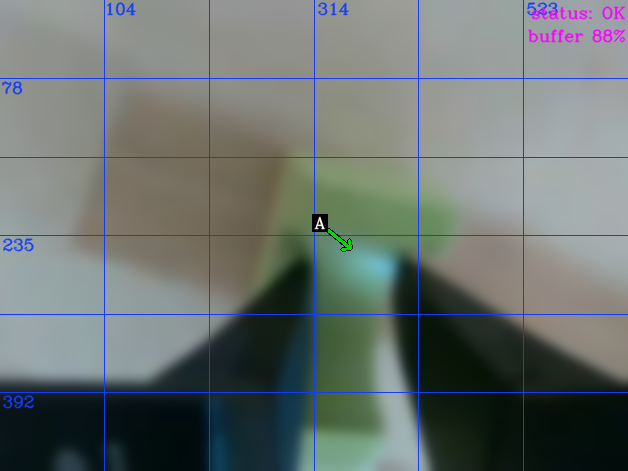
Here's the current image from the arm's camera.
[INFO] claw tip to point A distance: 1.5 centimetres
